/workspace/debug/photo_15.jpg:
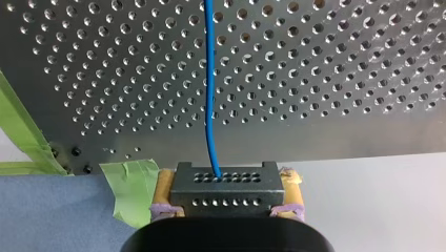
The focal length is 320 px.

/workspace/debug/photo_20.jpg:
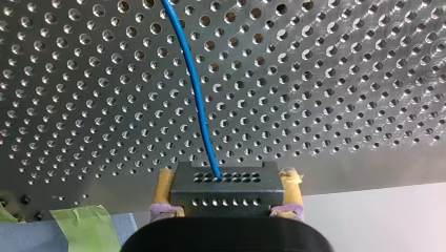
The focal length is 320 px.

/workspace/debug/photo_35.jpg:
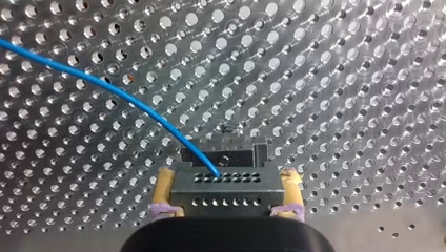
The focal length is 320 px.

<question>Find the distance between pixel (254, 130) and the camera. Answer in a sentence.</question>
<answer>Pixel (254, 130) is at a depth of 0.291 m.</answer>
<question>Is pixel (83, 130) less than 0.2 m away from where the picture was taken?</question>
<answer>No</answer>
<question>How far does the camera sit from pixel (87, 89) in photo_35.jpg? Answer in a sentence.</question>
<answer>Judging by eye, pixel (87, 89) in photo_35.jpg is 0.278 m from the camera.</answer>
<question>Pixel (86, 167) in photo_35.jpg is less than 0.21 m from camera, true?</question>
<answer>No</answer>
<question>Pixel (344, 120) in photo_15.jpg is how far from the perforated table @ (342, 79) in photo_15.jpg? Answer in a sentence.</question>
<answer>distance from the perforated table @ (342, 79) in photo_15.jpg to pixel (344, 120) in photo_15.jpg is roughly 0.050 m</answer>
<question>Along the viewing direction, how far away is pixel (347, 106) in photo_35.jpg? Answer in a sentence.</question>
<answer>The z-distance from the camera to pixel (347, 106) in photo_35.jpg is 0.279 m.</answer>
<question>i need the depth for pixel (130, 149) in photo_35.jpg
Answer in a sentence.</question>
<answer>Judging by eye, pixel (130, 149) in photo_35.jpg is 0.302 m from the camera.</answer>
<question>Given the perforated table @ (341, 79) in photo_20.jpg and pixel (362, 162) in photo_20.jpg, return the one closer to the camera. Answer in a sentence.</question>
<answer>Between pixel (362, 162) in photo_20.jpg and the perforated table @ (341, 79) in photo_20.jpg, the nearer to the camera turns out to be the perforated table @ (341, 79) in photo_20.jpg.</answer>
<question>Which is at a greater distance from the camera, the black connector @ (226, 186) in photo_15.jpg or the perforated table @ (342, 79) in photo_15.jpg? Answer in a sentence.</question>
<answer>For the black connector @ (226, 186) in photo_15.jpg versus the perforated table @ (342, 79) in photo_15.jpg, the deeper object is the perforated table.</answer>
